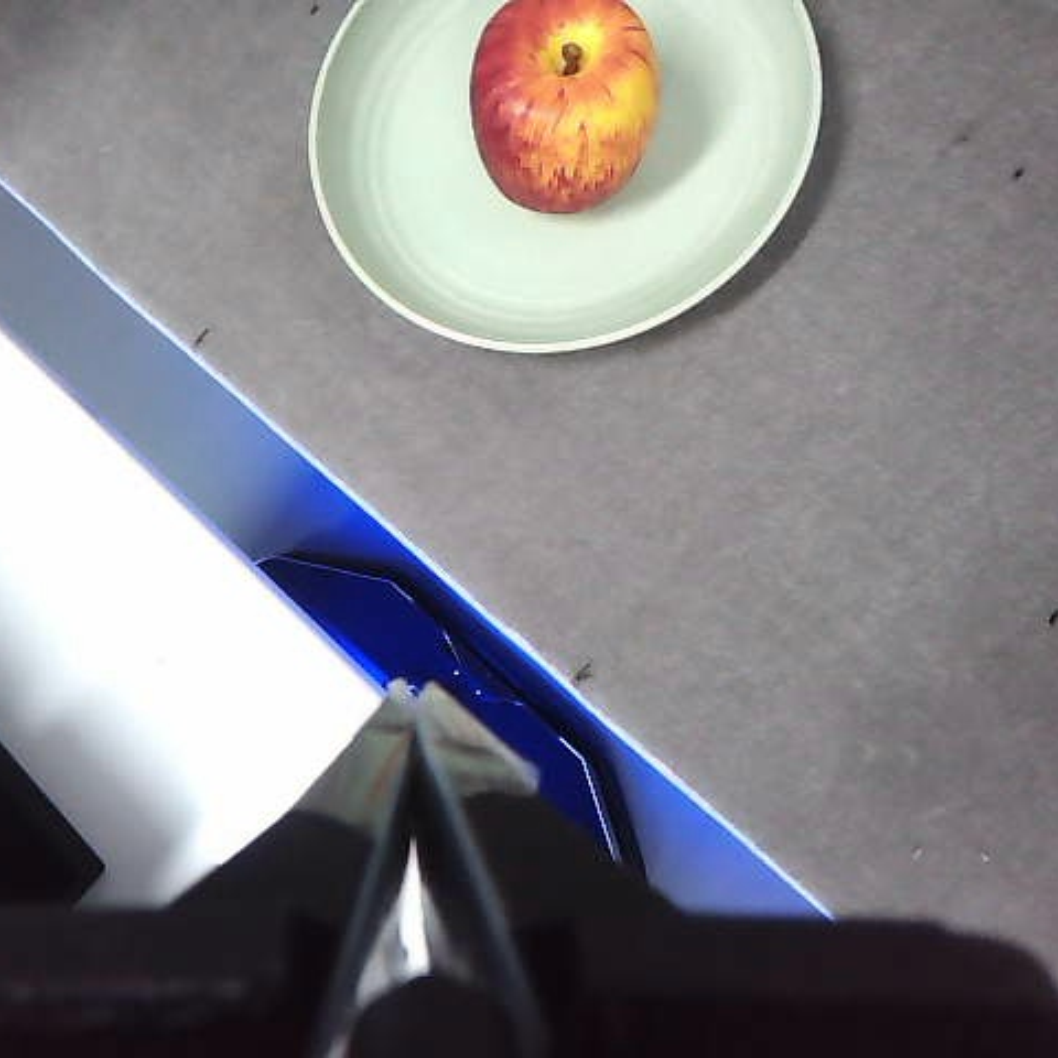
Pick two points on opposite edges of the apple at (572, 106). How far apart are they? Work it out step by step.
Real span ≈ 6.7 cm
Endpoints: (472, 106), (657, 106)
Apparent span = 657 − 472 = 185 px
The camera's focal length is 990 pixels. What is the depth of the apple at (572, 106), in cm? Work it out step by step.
Distance from the camera = focal length × real span ÷ apparent span = 990 × 6.7 ÷ 185 = 35.9 cm
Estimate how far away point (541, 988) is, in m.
0.068
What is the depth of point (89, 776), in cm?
41.6
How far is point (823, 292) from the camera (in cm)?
38.6
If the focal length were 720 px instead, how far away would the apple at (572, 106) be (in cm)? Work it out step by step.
Distance from the camera = focal length × real span ÷ apparent span = 720 × 6.7 ÷ 185 = 26.1 cm
